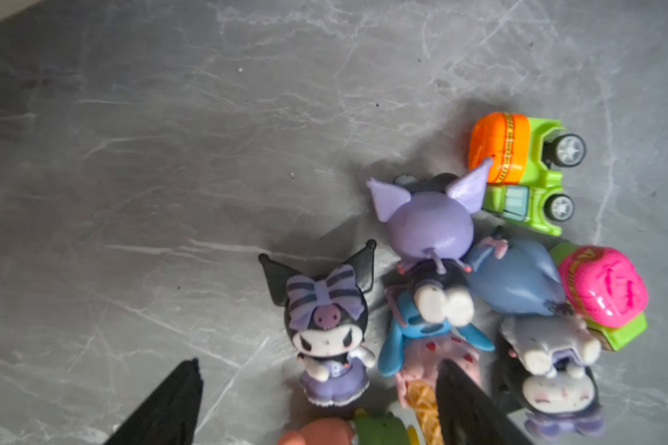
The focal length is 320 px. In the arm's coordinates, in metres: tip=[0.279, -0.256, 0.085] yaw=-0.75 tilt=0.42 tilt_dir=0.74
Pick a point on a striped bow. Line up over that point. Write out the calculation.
Striped bow: pixel (324, 294)
Spot straight below the gripper: (312, 324)
Gap right in the image ≈ 0.005 m
Gap up in the image ≈ 0.010 m
Image right, in the arm's axes = (cos(yaw), sin(yaw)) = (cos(-0.75), sin(-0.75)) = (0.732, -0.682)
Image up, in the arm's axes = (-sin(yaw), cos(yaw)) = (0.682, 0.732)
Move = gap right * image right + gap up * image up = 0.005 * (0.732, -0.682) + 0.010 * (0.682, 0.732) = (0.010, 0.004) m
New position = tip + move = (0.279, -0.256) + (0.010, 0.004) = (0.289, -0.252) m
Length of the move = sqrt(0.010^2 + 0.004^2) = 0.011 m
Lined up before moving (within 0.02 m)? 0.011 < 0.02, so yes
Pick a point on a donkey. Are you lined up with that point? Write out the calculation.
Donkey: pixel (510, 281)
Spot straight below the gripper: (312, 324)
Gap right in the image ≈ 0.085 m
Gap up in the image ≈ 0.014 m
Image right, in the arm's axes = (cos(yaw), sin(yaw)) = (cos(-0.75), sin(-0.75)) = (0.732, -0.682)
Image up, in the arm's axes = (-sin(yaw), cos(yaw)) = (0.682, 0.732)
Move = gap right * image right + gap up * image up = 0.085 * (0.732, -0.682) + 0.014 * (0.682, 0.732) = (0.072, -0.048) m
New position = tip + move = (0.279, -0.256) + (0.072, -0.048) = (0.351, -0.304) m
Length of the move = sqrt(0.072^2 + (-0.048)^2) = 0.087 m
Lined up (within 0.02 m)? 0.087 >= 0.02, so no
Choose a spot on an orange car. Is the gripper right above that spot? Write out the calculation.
Orange car: pixel (516, 168)
Spot straight below the gripper: (312, 324)
Gap right in the image ≈ 0.088 m
Gap up in the image ≈ 0.059 m
Image right, in the arm's axes = (cos(yaw), sin(yaw)) = (cos(-0.75), sin(-0.75)) = (0.732, -0.682)
Image up, in the arm's axes = (-sin(yaw), cos(yaw)) = (0.682, 0.732)
Move = gap right * image right + gap up * image up = 0.088 * (0.732, -0.682) + 0.059 * (0.682, 0.732) = (0.105, -0.017) m
New position = tip + move = (0.279, -0.256) + (0.105, -0.017) = (0.384, -0.273) m
Length of the move = sqrt(0.105^2 + (-0.017)^2) = 0.106 m
Lined up (within 0.02 m)? 0.106 >= 0.02, so no
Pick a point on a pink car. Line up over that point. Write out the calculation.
Pink car: pixel (603, 292)
Spot straight below the gripper: (312, 324)
Gap right in the image ≈ 0.123 m
Gap up in the image ≈ 0.011 m
Image right, in the arm's axes = (cos(yaw), sin(yaw)) = (cos(-0.75), sin(-0.75)) = (0.732, -0.682)
Image up, in the arm's axes = (-sin(yaw), cos(yaw)) = (0.682, 0.732)
Move = gap right * image right + gap up * image up = 0.123 * (0.732, -0.682) + 0.011 * (0.682, 0.732) = (0.098, -0.076) m
New position = tip + move = (0.279, -0.256) + (0.098, -0.076) = (0.377, -0.332) m
Length of the move = sqrt(0.098^2 + (-0.076)^2) = 0.124 m
Lined up before moving (within 0.02 m)? 0.124 >= 0.02, so no
